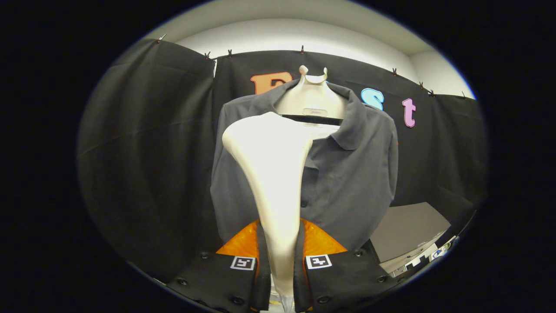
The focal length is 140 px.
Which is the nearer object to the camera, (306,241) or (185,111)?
(306,241)

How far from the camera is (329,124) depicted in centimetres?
25.3

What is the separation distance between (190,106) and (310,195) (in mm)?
871

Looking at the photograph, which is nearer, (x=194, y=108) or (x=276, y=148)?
(x=276, y=148)

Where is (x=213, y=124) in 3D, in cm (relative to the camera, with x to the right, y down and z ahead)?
(-50.8, -29.9, 91.9)

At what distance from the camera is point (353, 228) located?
27.2 centimetres

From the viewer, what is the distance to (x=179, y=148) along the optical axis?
612 mm

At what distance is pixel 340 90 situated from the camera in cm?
25.0

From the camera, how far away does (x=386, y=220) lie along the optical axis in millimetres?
388

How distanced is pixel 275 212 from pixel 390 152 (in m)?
0.307

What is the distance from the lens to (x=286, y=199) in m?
0.114

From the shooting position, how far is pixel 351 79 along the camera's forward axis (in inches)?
29.78

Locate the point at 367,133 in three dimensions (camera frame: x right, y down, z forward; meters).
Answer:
(0.179, -0.062, 0.248)

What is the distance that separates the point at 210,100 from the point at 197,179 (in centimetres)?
64.8

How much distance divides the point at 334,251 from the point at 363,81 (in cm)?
115.1

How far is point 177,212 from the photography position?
0.542 metres

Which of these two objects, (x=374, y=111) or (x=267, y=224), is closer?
(x=267, y=224)

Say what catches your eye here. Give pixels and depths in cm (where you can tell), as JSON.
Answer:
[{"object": "pale hanger stand", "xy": [310, 98]}, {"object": "cream garment steamer", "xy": [272, 169], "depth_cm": 11.8}, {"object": "dark grey collared shirt", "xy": [347, 182], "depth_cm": 26.3}]
